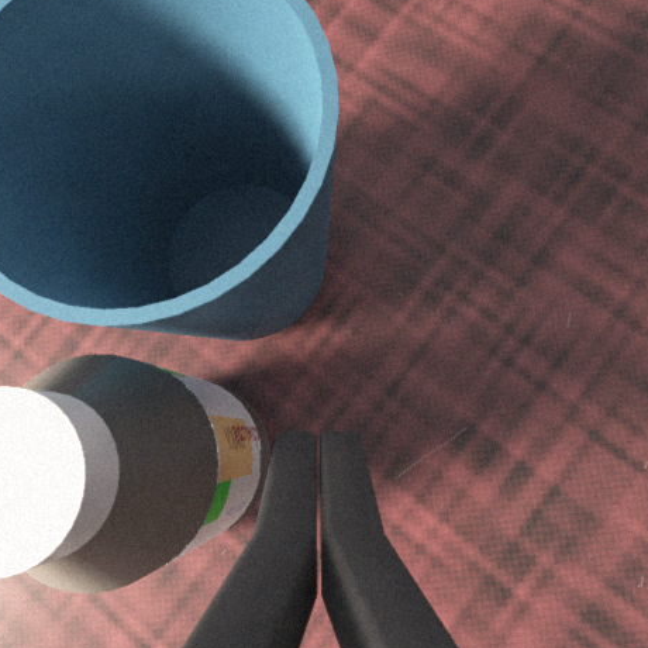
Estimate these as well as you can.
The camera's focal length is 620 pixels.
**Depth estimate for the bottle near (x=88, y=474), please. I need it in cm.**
Approx. 9.9 cm

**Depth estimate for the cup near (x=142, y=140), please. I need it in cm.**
Approx. 17.8 cm

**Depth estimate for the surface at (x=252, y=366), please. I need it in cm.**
Approx. 20.8 cm

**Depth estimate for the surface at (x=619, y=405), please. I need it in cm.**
Approx. 19.4 cm

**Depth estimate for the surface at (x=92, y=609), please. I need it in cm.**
Approx. 19.9 cm

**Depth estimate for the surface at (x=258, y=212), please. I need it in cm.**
Approx. 21.3 cm

